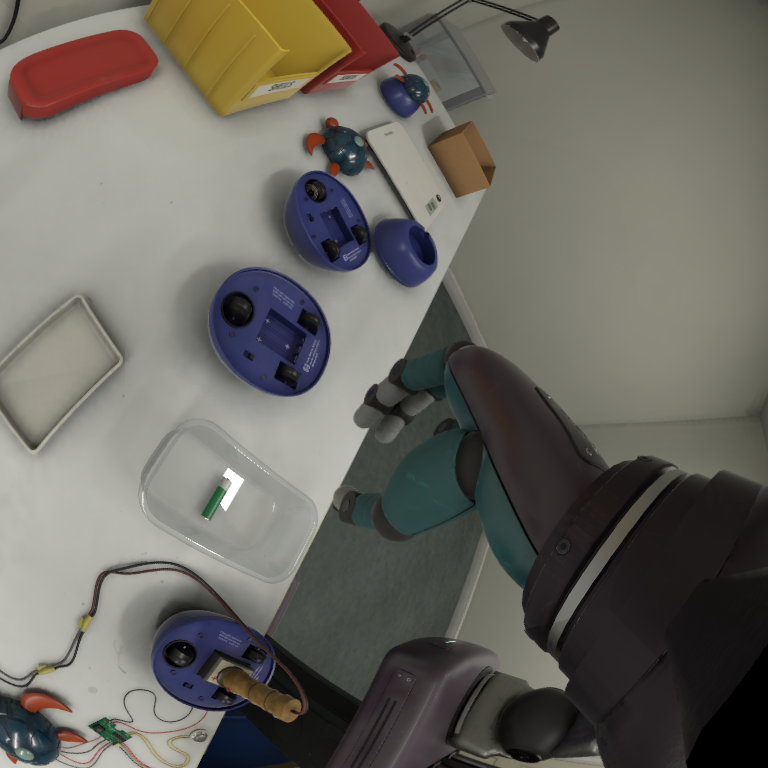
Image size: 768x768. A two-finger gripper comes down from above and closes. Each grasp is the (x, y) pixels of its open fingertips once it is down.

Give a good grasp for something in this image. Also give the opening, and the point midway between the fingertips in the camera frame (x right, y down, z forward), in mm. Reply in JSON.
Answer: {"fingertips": [[238, 722], [307, 665]], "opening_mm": 82, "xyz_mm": [-88, 248, 170]}

